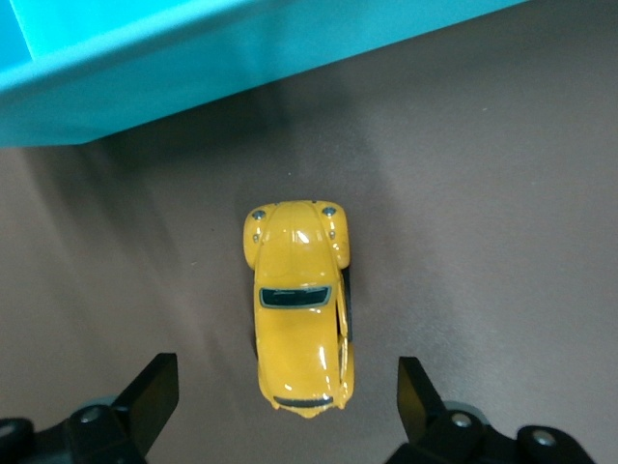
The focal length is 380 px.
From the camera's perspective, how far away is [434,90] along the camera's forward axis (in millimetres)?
165

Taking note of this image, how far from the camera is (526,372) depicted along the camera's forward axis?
0.187 metres

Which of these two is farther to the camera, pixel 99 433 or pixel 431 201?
pixel 431 201

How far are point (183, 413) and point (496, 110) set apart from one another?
21.9cm

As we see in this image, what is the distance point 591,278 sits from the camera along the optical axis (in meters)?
0.176

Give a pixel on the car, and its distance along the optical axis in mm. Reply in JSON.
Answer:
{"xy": [296, 313], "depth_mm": 156}

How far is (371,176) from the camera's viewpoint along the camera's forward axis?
0.174 m

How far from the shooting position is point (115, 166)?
18.1 cm

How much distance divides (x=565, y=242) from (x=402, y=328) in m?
0.086

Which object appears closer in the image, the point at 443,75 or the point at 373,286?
the point at 443,75

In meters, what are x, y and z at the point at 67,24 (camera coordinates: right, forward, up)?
(-0.113, 0.171, 0.097)

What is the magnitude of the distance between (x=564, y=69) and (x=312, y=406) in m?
0.184

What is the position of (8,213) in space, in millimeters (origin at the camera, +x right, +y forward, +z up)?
(-155, 189, 12)

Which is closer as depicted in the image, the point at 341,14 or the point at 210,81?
the point at 341,14

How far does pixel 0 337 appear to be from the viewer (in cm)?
20.3

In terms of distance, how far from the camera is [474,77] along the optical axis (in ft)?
0.535

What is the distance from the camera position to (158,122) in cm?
17.6

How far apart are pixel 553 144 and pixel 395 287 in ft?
0.315

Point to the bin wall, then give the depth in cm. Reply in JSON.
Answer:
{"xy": [193, 69], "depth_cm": 11.0}
